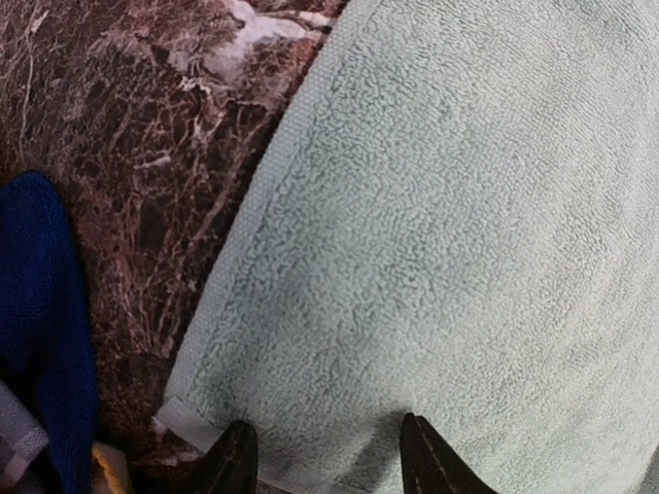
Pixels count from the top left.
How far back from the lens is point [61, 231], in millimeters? Its depth is about 83 mm.
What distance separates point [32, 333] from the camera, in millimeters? It's 81 mm away.
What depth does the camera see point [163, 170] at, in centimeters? Maybe 8 cm.
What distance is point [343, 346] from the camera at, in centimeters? 9 cm from the camera.
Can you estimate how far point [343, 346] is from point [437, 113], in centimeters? That's roughly 7 cm.
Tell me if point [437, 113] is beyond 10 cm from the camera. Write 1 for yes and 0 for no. 0
